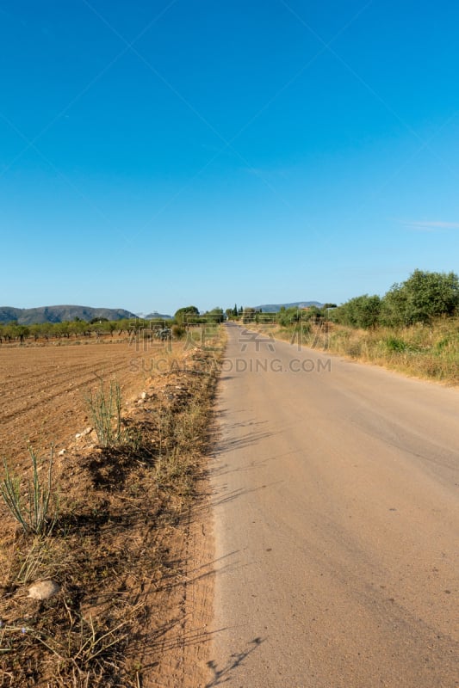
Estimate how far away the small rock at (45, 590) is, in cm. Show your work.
Endpoints: (28, 593), (59, 588)
Real size ≈ 20.8 cm
Size in pixels = √((59 - 28)² + (593 - 588)²) = 31 px
Focal length ≈ 370 px
Depth = focal length × real size / size in pixels = 370 × 20.8 / 31 = 248.3 cm
